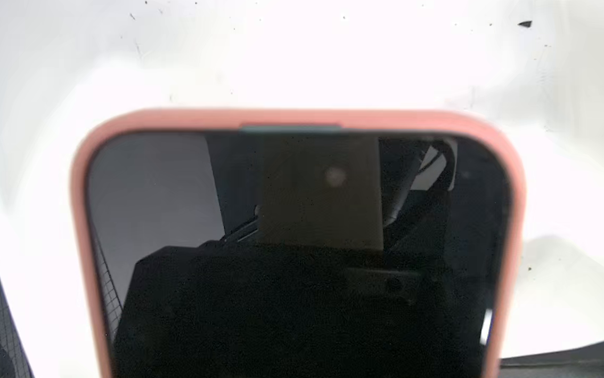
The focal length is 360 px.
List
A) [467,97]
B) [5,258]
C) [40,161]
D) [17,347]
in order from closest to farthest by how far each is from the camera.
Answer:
[5,258] < [40,161] < [17,347] < [467,97]

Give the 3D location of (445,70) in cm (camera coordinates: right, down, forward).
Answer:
(9.8, -7.6, 25.4)

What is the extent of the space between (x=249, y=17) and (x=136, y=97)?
8.1cm

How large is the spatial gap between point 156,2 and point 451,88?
0.646 feet

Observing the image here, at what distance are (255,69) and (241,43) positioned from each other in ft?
0.054

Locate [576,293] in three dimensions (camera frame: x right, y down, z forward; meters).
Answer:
(0.192, 0.069, 0.254)

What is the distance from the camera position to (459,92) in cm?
25.8

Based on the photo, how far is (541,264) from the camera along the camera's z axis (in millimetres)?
277

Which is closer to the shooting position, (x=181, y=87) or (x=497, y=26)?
(x=181, y=87)

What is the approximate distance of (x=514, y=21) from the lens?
0.863 feet

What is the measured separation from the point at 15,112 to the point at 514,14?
0.303 metres

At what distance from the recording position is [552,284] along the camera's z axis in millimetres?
267

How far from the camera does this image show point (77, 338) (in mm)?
159

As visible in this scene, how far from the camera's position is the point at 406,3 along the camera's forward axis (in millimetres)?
244

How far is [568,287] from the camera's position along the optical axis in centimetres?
26.1

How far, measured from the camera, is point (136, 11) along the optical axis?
0.205 metres

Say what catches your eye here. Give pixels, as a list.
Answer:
- salmon-pink case [301, 285]

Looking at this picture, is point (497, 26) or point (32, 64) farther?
point (497, 26)
